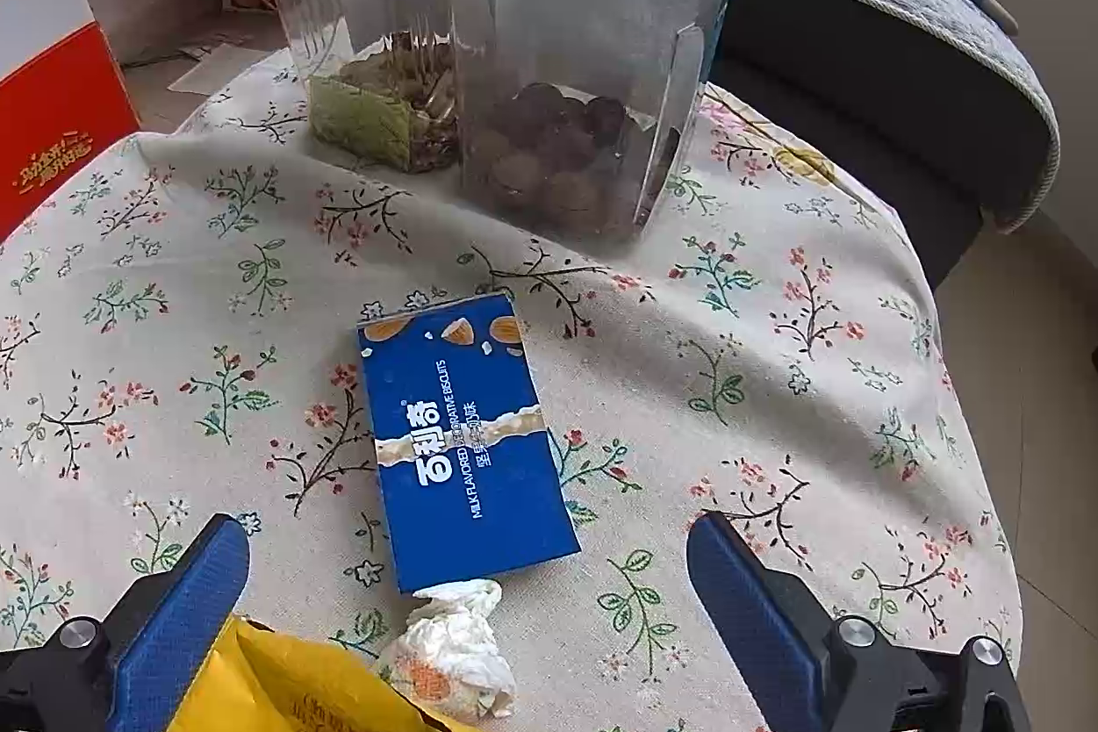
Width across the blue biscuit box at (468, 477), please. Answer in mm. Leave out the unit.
53

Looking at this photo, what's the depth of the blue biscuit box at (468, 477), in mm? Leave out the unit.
160

